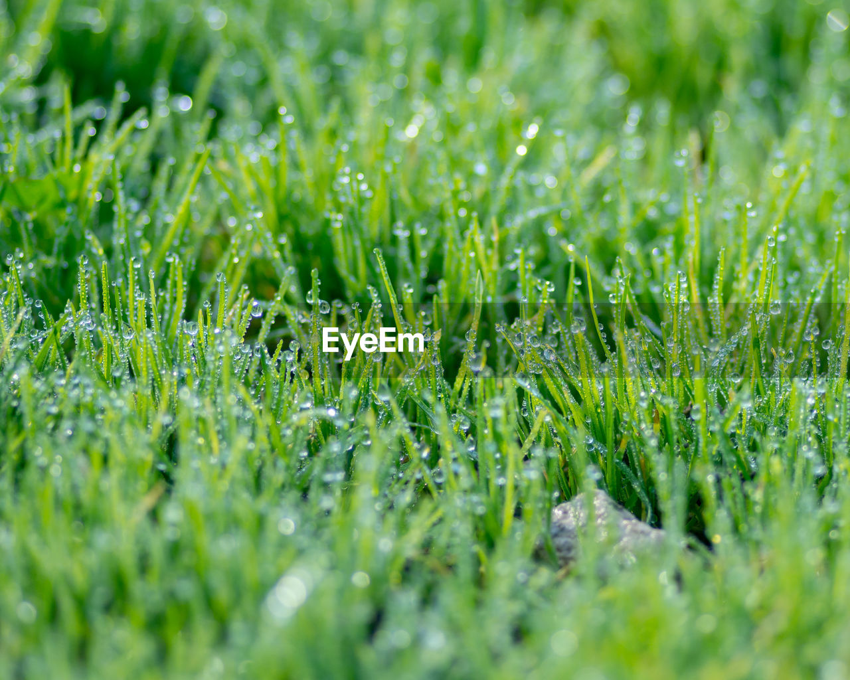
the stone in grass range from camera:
36.7 cm.
